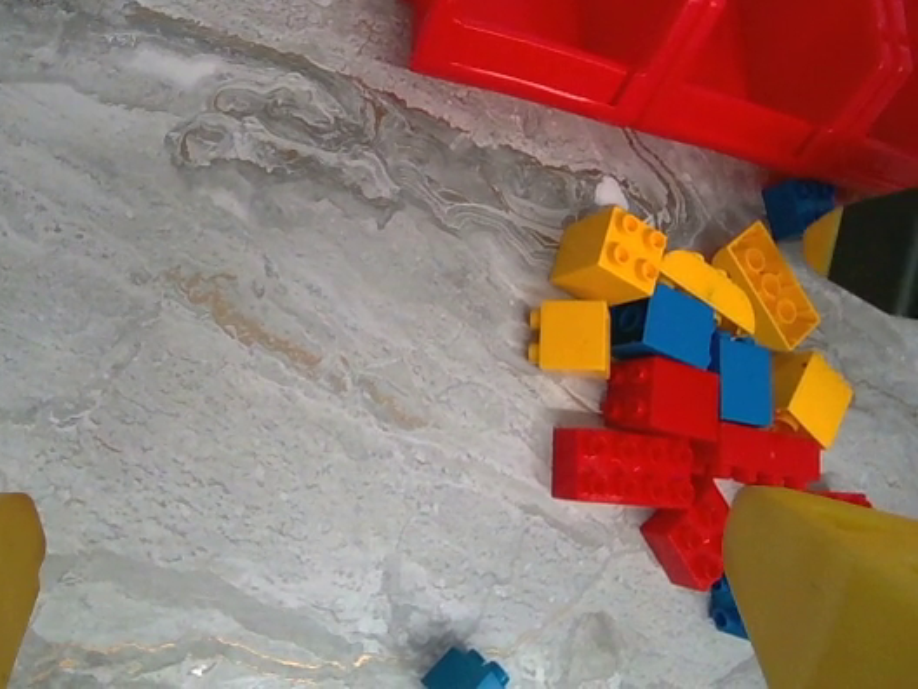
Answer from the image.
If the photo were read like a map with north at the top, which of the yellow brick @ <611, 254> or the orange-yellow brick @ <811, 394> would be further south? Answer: the orange-yellow brick
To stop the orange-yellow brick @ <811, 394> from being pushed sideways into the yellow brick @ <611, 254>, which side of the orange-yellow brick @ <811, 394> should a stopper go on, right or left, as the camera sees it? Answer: left
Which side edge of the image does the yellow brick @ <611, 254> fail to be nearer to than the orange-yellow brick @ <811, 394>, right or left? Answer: right
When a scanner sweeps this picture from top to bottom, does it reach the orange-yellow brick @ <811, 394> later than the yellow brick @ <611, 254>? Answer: yes
